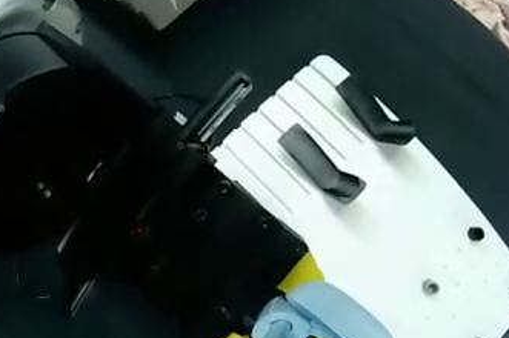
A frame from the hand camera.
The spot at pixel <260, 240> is 0.134m above the table.
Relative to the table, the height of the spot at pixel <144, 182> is 0.141m.
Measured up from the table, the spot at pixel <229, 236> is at 0.135m.
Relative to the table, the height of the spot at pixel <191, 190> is 0.138m.
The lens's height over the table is 0.256m.
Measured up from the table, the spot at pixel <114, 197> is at 0.143m.
